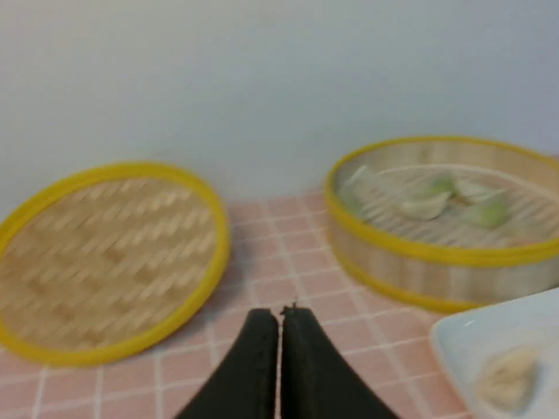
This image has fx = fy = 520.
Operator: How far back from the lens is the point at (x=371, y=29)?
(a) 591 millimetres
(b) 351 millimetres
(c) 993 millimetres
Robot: (a) 591 millimetres
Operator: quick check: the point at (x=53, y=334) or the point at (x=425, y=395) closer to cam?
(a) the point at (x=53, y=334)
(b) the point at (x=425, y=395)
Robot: (b) the point at (x=425, y=395)
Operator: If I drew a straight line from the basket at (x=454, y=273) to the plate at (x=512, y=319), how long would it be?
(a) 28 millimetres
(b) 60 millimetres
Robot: (b) 60 millimetres
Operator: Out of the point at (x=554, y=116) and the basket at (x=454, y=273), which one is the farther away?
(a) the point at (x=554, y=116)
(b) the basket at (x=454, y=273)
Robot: (a) the point at (x=554, y=116)
